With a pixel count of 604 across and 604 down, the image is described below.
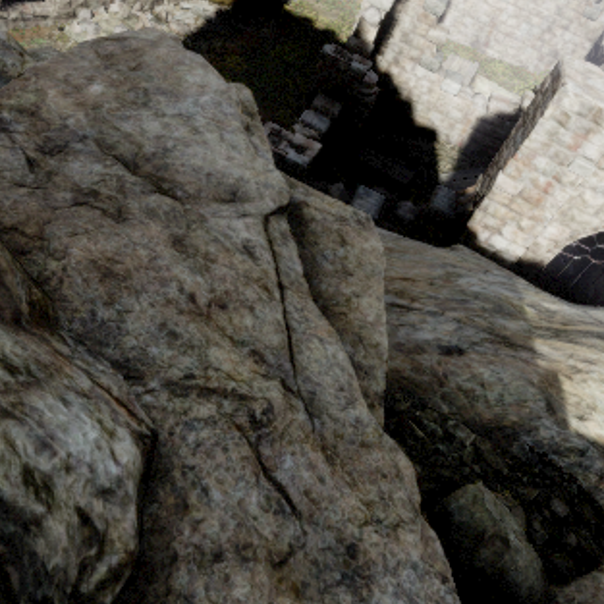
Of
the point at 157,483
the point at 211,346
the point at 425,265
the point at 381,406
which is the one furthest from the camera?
the point at 425,265

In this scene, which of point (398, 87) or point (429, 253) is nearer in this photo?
point (429, 253)

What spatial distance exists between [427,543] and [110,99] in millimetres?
3723

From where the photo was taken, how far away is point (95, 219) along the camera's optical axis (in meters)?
3.77

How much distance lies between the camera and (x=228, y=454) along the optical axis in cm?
305

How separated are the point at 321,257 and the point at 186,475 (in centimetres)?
218

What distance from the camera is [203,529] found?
2851mm

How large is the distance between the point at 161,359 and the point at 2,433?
1053 mm

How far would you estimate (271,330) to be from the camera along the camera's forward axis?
369 centimetres

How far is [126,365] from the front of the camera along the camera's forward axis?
3224 mm

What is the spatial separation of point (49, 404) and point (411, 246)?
22.0 ft

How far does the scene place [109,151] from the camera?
4314 mm

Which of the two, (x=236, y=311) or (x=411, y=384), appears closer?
(x=236, y=311)

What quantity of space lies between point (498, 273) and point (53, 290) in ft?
21.4

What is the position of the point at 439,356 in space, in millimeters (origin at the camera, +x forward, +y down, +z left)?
(6137, 485, -1345)

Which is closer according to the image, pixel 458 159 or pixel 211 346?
pixel 211 346

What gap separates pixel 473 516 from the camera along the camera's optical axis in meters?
4.04

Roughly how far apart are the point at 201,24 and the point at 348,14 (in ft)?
25.5

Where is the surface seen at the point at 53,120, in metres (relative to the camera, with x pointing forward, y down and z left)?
(4.38, -1.31, 1.77)

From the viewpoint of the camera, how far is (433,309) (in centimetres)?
696

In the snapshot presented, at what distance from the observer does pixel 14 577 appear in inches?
82.8

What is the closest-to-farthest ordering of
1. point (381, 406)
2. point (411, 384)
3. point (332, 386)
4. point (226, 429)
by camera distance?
point (226, 429)
point (332, 386)
point (381, 406)
point (411, 384)

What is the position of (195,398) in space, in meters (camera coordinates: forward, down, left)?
(3.19, 0.43, 0.50)
